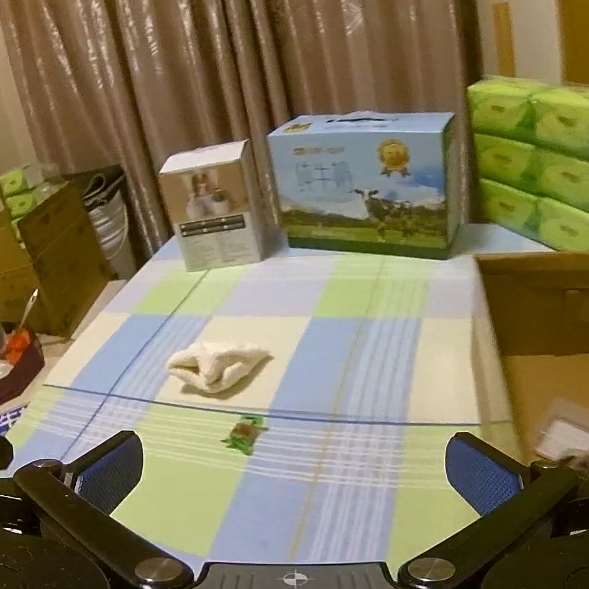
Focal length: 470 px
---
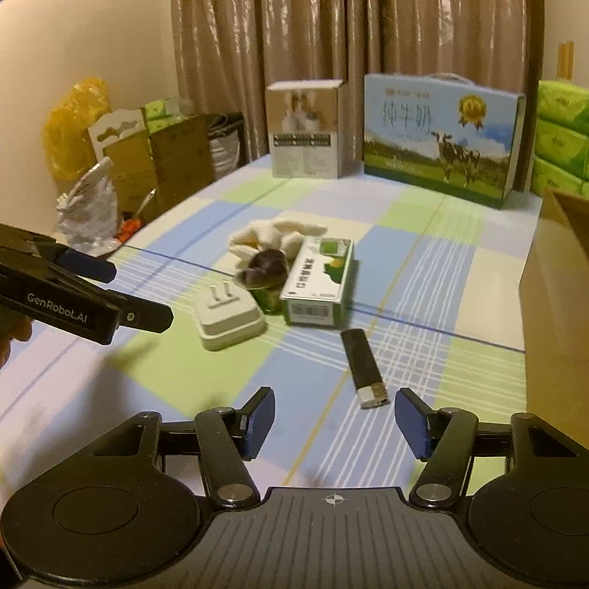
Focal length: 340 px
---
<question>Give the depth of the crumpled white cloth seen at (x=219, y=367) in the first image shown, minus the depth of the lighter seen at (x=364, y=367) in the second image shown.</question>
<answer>23.1 cm</answer>
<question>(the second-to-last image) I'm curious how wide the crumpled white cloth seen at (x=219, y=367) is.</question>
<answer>5.6 cm</answer>
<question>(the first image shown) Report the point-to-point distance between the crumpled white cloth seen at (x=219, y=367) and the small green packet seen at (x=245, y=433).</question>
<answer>8.1 cm</answer>
